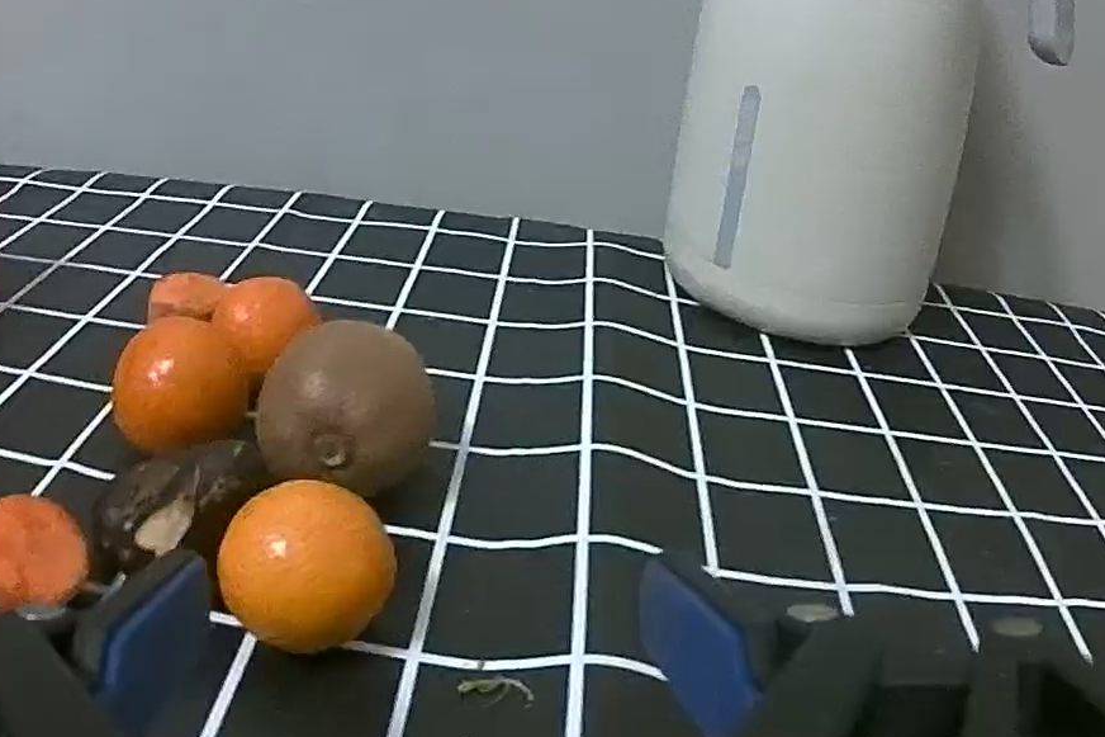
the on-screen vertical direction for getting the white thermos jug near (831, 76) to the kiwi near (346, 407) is down
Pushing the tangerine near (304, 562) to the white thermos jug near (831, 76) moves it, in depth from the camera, farther
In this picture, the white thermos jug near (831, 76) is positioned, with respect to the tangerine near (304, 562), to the right.
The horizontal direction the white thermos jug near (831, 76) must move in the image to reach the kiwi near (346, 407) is left.
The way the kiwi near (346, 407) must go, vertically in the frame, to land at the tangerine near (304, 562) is down.
